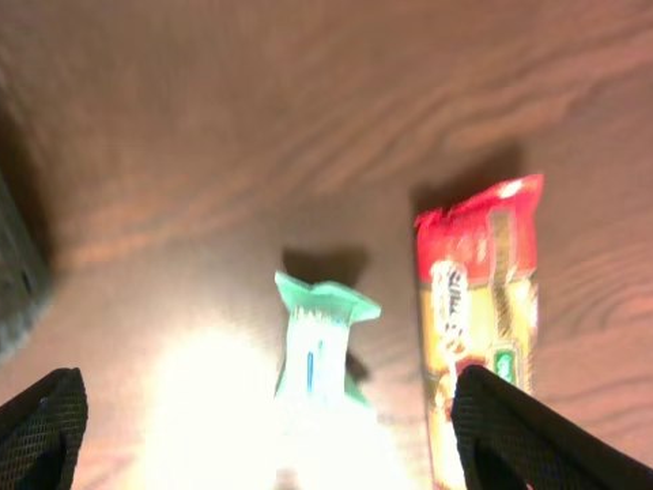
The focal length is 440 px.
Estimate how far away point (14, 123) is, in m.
0.373
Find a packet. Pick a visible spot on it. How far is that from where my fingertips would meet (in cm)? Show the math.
Where the fingertips would meet: at (271, 405), depth ≈ 9.5 cm
Packet: at (476, 237), depth ≈ 32.1 cm
Forward = object depth - fingertip depth = 32.1 - 9.5 = 22.6 cm
Right of the fingertips ≈ 15.0 cm
Down from the fingertips ≈ -3.9 cm
Total distance = √(forward² + right² + down²) = √(22.6² + 15.0² + (-3.9)²) = 27.4 cm
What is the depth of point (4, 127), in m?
0.375
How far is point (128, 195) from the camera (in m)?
0.375
